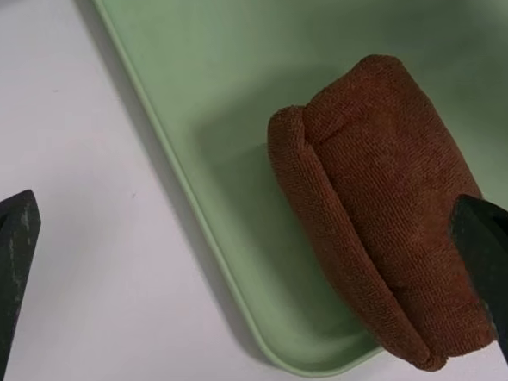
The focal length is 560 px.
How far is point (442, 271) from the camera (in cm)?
21.8
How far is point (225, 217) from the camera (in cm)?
27.1
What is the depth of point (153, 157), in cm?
27.0
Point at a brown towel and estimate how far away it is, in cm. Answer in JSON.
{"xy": [384, 202], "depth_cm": 21.7}
